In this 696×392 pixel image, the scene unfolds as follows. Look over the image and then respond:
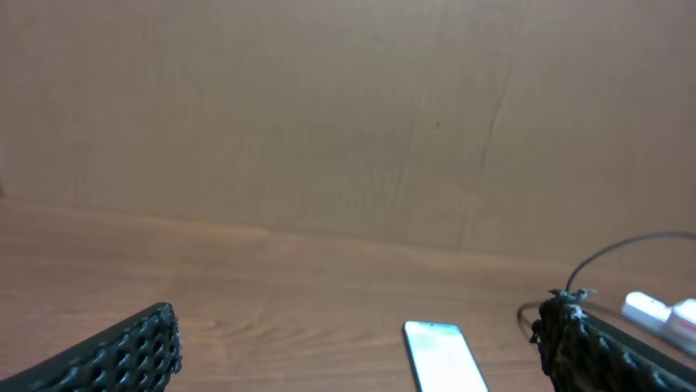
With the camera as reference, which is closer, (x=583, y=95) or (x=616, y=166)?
(x=583, y=95)

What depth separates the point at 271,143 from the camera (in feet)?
1.981

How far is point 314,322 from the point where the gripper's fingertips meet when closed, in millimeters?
364

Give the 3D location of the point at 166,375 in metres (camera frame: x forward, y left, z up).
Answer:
(0.086, 0.044, -0.044)

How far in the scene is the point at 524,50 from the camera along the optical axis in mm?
590

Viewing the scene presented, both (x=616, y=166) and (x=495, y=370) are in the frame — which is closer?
(x=495, y=370)

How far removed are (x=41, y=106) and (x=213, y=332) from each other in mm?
474

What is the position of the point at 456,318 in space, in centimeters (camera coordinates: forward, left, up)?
(49.1, -15.0, -17.0)

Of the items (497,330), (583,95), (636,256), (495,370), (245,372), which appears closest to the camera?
(245,372)

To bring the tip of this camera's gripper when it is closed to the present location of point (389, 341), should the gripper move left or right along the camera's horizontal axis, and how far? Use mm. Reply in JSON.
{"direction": "right", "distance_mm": 51}

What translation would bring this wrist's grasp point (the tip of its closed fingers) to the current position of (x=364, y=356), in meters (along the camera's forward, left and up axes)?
(0.303, -0.019, -0.147)

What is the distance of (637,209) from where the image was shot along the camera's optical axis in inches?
27.94

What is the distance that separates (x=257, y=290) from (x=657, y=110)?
2.516ft

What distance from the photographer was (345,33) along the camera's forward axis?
0.559m

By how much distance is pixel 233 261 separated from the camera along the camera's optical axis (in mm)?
534

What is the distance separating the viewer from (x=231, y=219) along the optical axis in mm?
642

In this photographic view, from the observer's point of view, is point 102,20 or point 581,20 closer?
point 102,20

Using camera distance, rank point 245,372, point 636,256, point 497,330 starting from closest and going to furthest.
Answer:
point 245,372 → point 497,330 → point 636,256

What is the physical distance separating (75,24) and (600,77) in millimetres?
857

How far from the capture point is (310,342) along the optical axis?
0.405m

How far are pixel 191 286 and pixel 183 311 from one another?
0.051 meters

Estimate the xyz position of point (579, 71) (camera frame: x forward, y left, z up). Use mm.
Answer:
(609, -400, 218)

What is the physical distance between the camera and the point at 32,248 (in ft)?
1.579

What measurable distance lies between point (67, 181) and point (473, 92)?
0.709m

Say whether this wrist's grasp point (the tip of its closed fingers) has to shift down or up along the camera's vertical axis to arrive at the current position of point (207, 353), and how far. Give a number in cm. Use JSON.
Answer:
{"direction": "down", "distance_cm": 12.9}

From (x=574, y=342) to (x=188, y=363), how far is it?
0.368 m

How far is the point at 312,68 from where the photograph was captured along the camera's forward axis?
571mm
